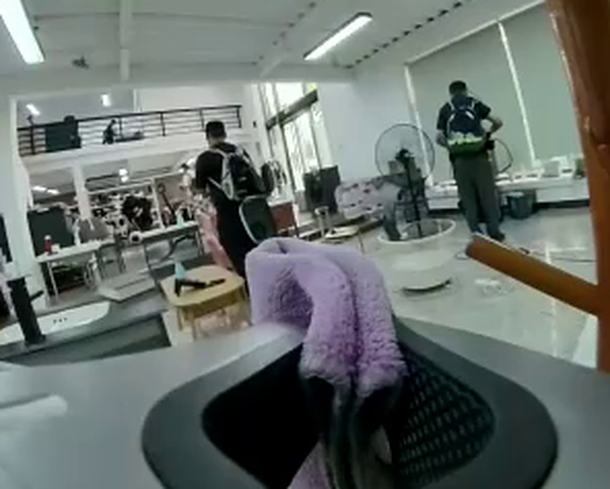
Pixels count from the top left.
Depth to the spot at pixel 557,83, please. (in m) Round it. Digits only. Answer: 2.5
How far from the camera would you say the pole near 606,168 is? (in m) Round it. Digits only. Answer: 0.1
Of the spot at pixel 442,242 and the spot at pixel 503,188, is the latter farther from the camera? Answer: Yes.
